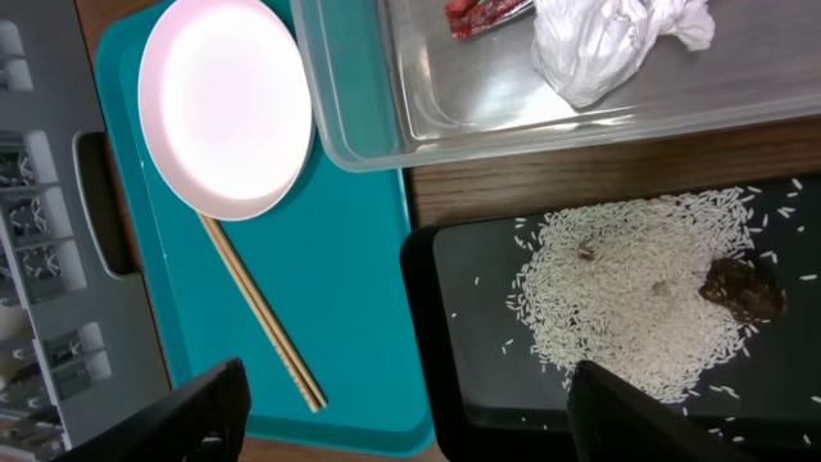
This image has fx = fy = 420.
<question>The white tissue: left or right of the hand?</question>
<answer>right</answer>
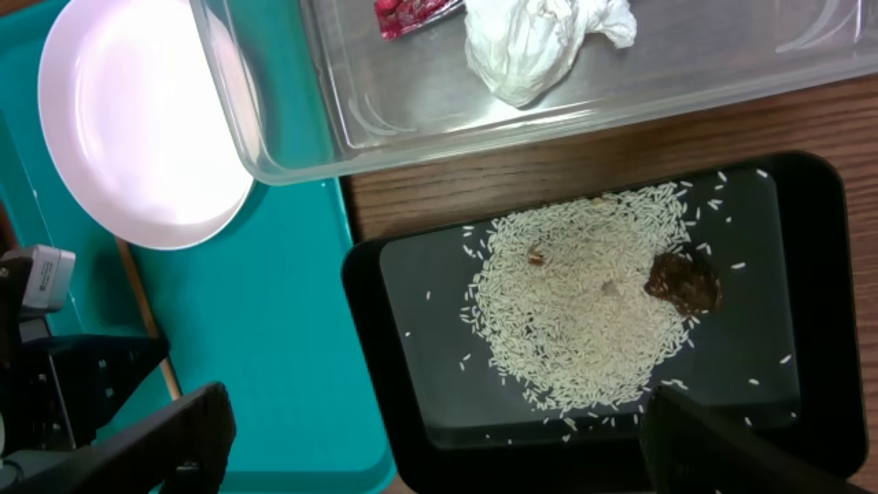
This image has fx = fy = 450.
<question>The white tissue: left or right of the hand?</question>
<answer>right</answer>
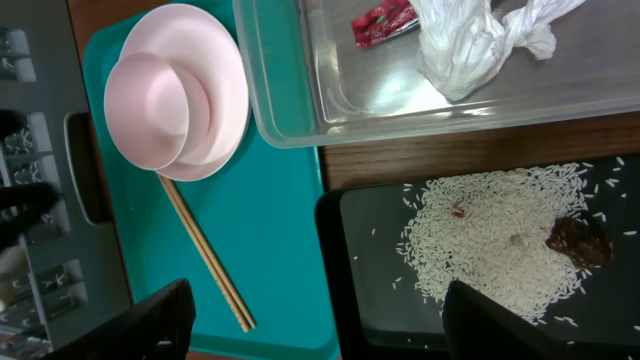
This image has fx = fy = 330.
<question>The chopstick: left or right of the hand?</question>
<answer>left</answer>
